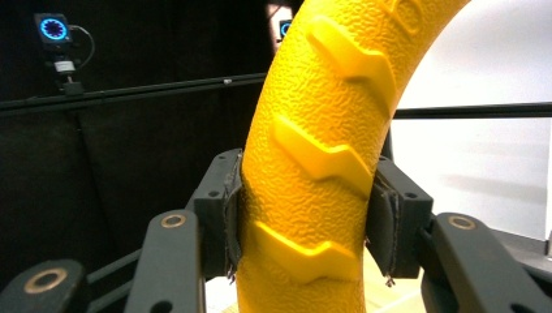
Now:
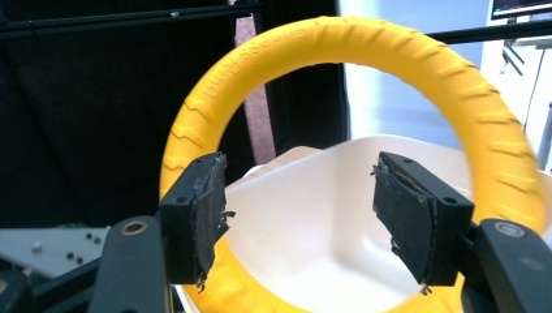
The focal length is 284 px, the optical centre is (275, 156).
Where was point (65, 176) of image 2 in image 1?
[109, 232]
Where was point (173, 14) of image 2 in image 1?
[226, 81]
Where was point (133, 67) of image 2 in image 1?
[184, 128]
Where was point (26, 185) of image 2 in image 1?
[73, 240]
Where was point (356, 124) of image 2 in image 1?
hidden
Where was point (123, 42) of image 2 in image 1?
[177, 106]
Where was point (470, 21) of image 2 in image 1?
[534, 89]
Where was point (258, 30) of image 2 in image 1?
hidden
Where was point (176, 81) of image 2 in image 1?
[222, 141]
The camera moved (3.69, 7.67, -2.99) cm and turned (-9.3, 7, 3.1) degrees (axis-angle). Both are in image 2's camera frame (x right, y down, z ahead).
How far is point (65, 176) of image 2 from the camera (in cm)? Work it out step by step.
Match in image 1: (109, 232)
Lens distortion: small
Corrected for the turn = (109, 232) rotated by (9.3, -7, -3.1) degrees = (69, 199)
Shift in y = 199 − 176 = 23 px
Pixels from centre = 199 − 156 = 43 px
Depth = (focal length × move down − pixels from centre × move ahead) / shift = (284 × 7.67 − 43 × (-2.99)) / 23 = (2178.28 − (-128.57)) / 23 = 2306.85 / 23 = 100.3 cm
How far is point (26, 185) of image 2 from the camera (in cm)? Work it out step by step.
Match in image 1: (73, 240)
Lens distortion: small
Corrected for the turn = (73, 240) rotated by (9.3, -7, -3.1) degrees = (29, 210)
Shift in y = 210 − 185 = 25 px
Pixels from centre = 210 − 156 = 54 px
Depth = (focal length × move down − pixels from centre × move ahead) / shift = (284 × 7.67 − 54 × (-2.99)) / 25 = (2178.28 − (-161.46)) / 25 = 2339.74 / 25 = 93.6 cm
